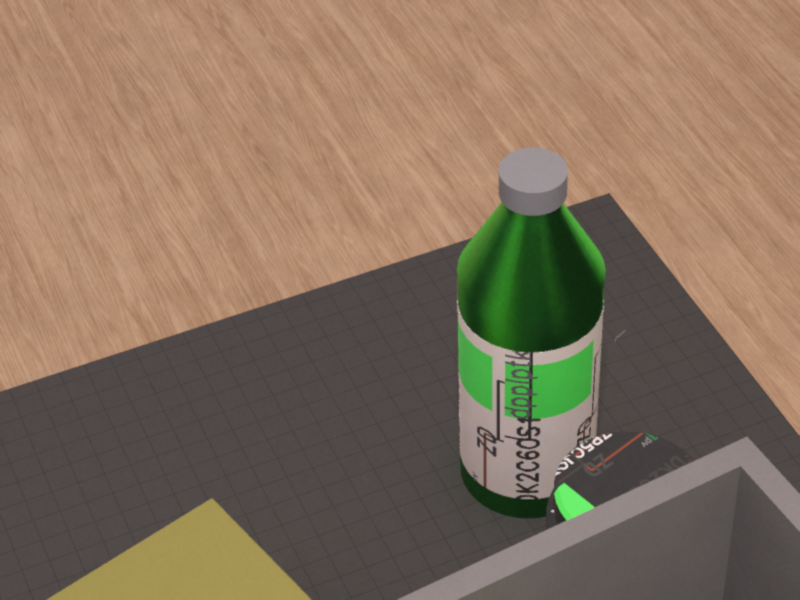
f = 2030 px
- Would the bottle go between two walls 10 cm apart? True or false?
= True
